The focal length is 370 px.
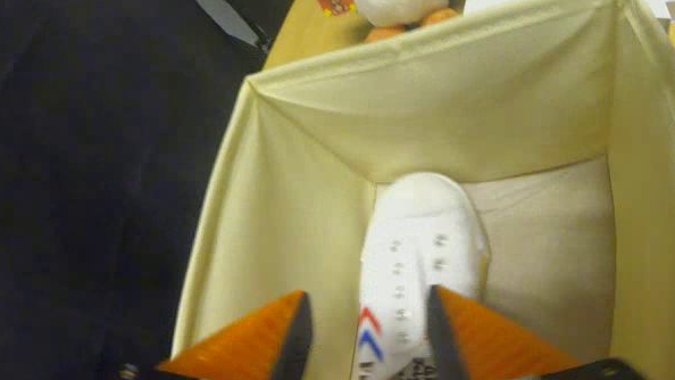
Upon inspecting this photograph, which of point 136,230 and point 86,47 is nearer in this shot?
point 86,47

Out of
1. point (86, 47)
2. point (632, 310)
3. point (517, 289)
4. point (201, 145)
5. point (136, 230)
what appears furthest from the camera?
point (201, 145)

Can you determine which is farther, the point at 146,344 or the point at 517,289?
the point at 146,344

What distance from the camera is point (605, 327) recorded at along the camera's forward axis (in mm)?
191

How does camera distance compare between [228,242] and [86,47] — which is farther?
[86,47]

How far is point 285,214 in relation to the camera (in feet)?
0.78

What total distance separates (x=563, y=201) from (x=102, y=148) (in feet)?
2.55

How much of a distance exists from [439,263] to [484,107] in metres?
0.11

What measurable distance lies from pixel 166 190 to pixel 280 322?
74.8 centimetres

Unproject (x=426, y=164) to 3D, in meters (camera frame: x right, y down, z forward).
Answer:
(0.067, -0.021, 0.274)

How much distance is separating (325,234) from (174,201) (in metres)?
0.64

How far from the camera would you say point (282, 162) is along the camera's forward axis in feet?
0.78

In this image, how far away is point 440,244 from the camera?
0.770ft

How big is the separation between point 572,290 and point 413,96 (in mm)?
190

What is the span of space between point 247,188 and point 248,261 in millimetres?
48

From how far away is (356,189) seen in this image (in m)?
0.31

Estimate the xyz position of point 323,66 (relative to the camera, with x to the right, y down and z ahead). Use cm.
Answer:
(-0.8, -7.3, 18.5)

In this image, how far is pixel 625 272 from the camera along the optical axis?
17.5 cm

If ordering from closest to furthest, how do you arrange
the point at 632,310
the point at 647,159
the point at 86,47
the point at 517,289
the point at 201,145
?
the point at 647,159 < the point at 632,310 < the point at 517,289 < the point at 86,47 < the point at 201,145

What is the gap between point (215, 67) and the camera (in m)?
0.82

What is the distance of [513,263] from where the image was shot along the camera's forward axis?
25.2 cm

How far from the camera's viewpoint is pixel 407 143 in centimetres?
24.9

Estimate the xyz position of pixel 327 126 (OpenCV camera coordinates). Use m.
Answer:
(-0.007, -0.048, 0.244)
